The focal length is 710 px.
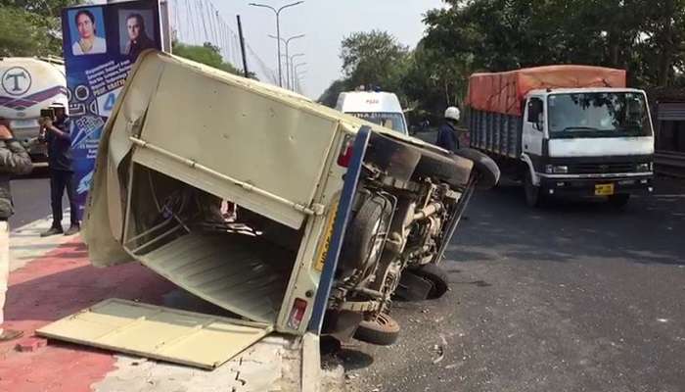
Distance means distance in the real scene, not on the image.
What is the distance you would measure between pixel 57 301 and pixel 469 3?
27314mm

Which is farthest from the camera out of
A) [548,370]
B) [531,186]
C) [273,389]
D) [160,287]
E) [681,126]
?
[681,126]

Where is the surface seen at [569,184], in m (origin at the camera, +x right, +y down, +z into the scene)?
(3.72, -0.18, 11.68)

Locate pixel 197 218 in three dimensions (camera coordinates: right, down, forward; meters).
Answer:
(-1.37, 0.21, 6.72)

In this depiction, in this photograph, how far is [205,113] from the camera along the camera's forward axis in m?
5.07

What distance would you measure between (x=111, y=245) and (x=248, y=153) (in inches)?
63.8

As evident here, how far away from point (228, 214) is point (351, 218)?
2.85 m

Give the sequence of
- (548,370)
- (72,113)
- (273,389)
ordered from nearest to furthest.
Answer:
(273,389) → (548,370) → (72,113)

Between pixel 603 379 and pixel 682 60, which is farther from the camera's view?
pixel 682 60

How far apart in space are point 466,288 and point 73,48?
5.06 meters

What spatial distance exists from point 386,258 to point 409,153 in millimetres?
876

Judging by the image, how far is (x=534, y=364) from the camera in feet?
16.5

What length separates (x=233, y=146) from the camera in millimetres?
5000

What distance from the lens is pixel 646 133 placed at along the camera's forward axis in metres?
12.0

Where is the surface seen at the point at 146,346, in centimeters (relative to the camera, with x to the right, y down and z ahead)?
(-127, 98, 462)

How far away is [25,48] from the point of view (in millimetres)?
27906

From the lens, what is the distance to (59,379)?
4199mm

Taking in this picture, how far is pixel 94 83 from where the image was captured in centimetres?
806

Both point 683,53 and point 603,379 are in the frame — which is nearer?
point 603,379

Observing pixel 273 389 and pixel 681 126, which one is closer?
pixel 273 389

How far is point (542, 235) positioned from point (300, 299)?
5965mm

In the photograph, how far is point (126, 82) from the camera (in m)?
5.41

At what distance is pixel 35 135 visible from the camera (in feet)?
56.9
